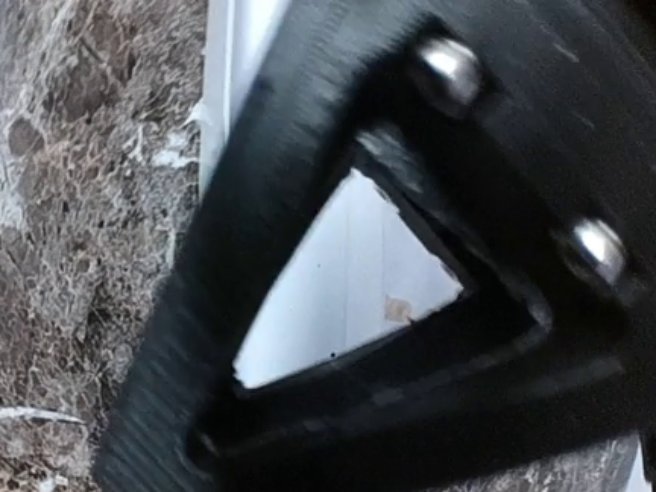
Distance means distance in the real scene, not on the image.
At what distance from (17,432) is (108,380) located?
4.9 cm

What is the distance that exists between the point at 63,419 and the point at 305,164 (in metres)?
0.21

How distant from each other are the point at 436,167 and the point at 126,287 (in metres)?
0.19

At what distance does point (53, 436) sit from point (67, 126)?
13.6cm

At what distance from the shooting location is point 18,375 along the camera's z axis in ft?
0.62

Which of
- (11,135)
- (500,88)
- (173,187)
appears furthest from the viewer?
(173,187)

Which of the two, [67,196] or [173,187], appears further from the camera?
[173,187]

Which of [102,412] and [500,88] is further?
[102,412]

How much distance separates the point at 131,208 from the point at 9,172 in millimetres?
56

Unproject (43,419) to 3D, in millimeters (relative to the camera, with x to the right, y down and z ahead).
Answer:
(-124, 76, 195)

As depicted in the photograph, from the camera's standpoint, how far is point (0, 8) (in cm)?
18.3

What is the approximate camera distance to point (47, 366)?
7.74 inches

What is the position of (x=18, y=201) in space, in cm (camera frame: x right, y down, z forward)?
(-12.9, -2.0, 19.1)

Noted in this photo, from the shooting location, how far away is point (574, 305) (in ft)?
0.16

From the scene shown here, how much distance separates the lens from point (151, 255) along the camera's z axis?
8.66 inches

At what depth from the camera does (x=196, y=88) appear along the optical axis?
0.23 m

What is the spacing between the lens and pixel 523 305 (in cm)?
5.6

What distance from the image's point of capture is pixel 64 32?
0.650 feet

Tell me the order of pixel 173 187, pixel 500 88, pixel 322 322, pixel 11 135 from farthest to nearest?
1. pixel 322 322
2. pixel 173 187
3. pixel 11 135
4. pixel 500 88

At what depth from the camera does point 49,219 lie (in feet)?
0.65

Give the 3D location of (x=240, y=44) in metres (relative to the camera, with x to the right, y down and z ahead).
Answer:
(-0.041, -0.097, 0.237)

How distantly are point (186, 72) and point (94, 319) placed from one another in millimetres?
120

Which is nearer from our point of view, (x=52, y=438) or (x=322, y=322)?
(x=52, y=438)
